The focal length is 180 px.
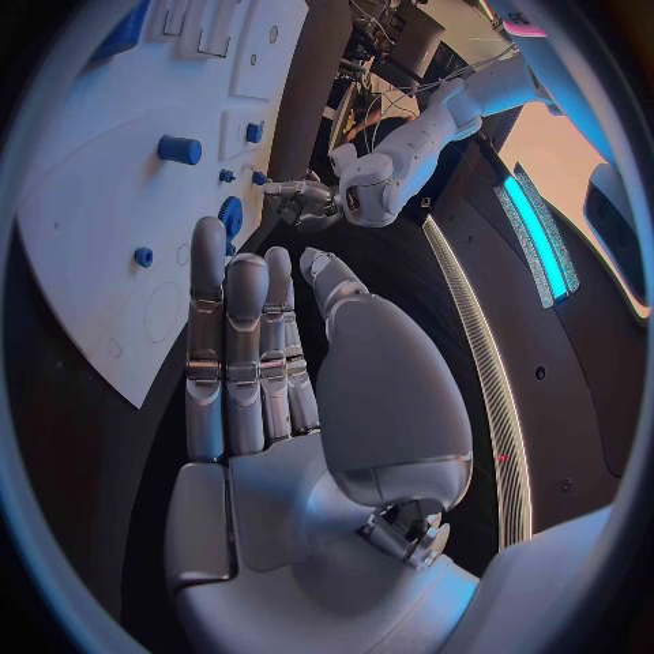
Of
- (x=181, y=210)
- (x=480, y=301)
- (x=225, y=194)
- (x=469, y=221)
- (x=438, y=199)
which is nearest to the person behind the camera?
(x=181, y=210)

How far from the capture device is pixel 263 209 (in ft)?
1.32

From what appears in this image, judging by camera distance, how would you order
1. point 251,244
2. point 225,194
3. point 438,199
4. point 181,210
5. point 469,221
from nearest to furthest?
point 181,210, point 225,194, point 251,244, point 469,221, point 438,199

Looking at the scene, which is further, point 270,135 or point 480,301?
point 480,301

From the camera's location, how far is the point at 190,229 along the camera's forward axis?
17.7cm

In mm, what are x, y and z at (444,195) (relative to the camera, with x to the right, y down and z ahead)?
(1783, -1532, 2033)

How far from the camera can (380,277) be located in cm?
133.0

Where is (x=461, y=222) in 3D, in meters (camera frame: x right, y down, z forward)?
(1.617, -0.974, 1.626)

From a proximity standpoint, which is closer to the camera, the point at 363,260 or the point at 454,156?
the point at 363,260

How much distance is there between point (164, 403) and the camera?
22.0 centimetres

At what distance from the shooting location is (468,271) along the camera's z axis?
4.640 ft

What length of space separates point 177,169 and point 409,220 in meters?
2.83

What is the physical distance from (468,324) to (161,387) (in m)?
1.85

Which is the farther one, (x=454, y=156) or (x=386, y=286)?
(x=454, y=156)

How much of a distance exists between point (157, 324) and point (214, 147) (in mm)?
181

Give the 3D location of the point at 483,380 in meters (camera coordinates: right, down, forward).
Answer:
(1.184, 0.313, 1.012)

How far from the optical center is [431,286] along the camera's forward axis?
1521 millimetres

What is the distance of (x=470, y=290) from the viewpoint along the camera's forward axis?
1.33 m

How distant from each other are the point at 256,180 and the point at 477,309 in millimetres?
1716

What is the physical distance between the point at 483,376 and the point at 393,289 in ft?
2.89

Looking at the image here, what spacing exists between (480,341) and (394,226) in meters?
1.34

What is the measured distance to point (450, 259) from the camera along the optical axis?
1682 mm

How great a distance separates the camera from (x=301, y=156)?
1.648 ft
